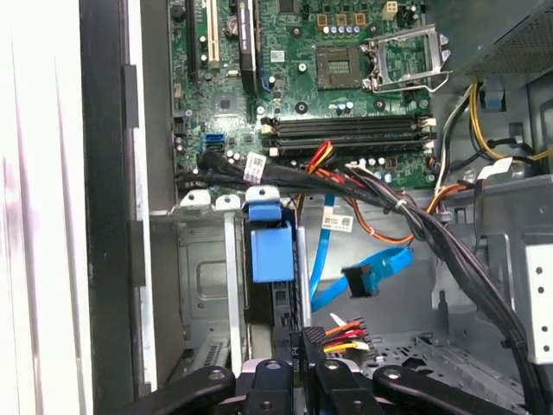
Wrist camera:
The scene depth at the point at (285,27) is 32.7 centimetres.
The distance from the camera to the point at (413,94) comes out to 32.4 centimetres.
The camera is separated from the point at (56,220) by 32.7 centimetres.
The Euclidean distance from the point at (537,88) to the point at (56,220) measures 48.7 centimetres.
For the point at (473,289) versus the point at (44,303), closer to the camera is the point at (473,289).
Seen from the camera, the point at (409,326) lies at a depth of 33.0 centimetres.
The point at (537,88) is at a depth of 33.5 centimetres.
